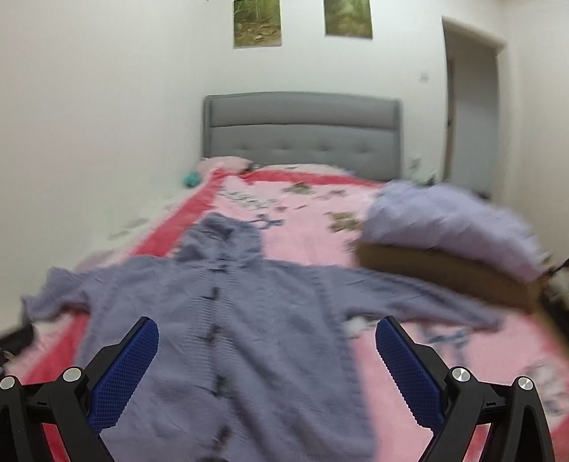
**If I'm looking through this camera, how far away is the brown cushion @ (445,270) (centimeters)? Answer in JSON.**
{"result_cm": 56.9}

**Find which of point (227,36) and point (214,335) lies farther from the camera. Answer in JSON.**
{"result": "point (227,36)"}

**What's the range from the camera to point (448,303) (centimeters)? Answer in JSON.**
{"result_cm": 52.5}

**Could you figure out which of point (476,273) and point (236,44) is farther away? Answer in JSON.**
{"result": "point (236,44)"}

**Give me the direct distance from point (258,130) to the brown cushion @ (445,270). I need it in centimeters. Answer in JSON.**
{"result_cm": 173.6}

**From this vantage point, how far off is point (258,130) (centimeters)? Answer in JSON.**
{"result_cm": 196.3}

